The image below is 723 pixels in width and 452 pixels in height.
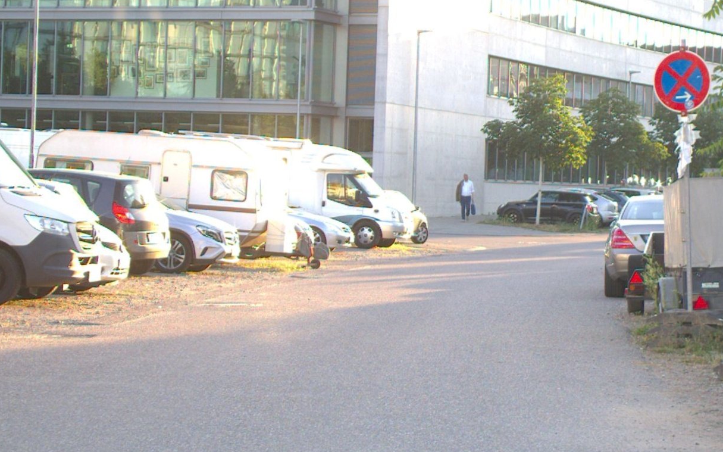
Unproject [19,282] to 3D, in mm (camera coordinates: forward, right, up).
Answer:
(24127, -4024, -662)

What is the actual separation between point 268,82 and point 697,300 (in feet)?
186

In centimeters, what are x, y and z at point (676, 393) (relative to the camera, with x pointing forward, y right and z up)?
(1537, 238, -126)

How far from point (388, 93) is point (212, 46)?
7.05 meters

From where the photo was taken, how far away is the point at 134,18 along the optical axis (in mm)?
79206

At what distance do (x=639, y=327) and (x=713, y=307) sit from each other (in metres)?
2.50

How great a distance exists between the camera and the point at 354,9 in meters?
77.4

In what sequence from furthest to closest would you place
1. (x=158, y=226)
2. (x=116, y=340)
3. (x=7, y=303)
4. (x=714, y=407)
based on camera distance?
(x=158, y=226)
(x=7, y=303)
(x=116, y=340)
(x=714, y=407)

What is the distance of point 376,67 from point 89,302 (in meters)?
52.9

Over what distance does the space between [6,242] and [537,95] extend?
52.1 m

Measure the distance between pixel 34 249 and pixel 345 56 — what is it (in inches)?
2132

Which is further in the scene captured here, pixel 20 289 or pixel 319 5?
pixel 319 5

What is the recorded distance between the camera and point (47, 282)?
24471mm

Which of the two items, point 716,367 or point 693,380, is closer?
point 693,380

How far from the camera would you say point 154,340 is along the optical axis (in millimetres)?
19535

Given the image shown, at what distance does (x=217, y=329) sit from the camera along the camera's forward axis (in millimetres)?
21545

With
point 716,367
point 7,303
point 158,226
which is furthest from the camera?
point 158,226

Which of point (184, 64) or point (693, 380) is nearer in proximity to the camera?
point (693, 380)

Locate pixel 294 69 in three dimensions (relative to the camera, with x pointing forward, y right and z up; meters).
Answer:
(76.21, -2.49, 5.80)

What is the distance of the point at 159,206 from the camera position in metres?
31.7

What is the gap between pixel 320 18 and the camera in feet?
247

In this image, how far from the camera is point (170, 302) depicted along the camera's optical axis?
2594 centimetres

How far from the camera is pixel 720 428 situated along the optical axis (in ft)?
43.2
